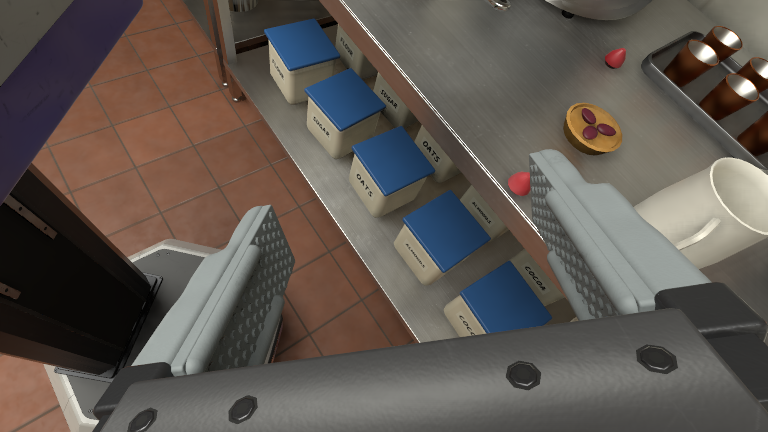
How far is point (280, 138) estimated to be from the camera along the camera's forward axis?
4.300 ft

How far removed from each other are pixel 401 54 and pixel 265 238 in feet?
1.68

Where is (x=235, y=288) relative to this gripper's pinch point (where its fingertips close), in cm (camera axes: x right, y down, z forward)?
(-4.8, 2.2, -4.1)

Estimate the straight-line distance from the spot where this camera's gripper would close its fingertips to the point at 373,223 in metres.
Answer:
1.09

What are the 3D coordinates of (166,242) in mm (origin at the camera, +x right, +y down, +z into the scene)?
(-574, 70, 1061)

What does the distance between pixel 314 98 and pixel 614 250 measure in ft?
3.84

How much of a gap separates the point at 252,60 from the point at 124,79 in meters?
0.52

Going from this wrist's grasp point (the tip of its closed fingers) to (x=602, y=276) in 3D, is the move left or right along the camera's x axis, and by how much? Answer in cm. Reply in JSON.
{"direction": "right", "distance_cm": 4.0}

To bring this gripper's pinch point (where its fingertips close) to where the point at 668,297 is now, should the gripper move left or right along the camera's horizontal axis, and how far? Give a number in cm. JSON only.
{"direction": "right", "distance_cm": 4.5}

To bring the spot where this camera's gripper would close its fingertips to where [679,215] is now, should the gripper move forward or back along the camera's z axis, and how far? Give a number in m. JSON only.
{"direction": "forward", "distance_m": 0.285}

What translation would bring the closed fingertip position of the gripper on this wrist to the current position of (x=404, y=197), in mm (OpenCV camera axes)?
(55, -54, 1057)

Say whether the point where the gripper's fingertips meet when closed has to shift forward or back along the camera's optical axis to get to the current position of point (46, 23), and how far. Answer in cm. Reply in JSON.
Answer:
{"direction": "forward", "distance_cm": 9.7}

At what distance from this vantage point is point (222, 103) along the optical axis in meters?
1.56

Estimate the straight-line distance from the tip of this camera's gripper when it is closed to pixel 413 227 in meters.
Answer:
0.90

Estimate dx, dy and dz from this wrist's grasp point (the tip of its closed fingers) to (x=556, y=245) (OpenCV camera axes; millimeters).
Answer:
(47, 11, -28)

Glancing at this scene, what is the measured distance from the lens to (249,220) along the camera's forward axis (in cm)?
14.3

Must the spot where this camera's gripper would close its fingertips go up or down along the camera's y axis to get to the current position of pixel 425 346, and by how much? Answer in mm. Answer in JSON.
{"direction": "down", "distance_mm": 23}

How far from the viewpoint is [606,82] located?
2.158 feet

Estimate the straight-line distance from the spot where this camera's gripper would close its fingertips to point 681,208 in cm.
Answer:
42.5

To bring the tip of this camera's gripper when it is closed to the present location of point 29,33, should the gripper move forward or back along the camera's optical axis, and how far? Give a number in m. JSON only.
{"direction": "forward", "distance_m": 0.087}
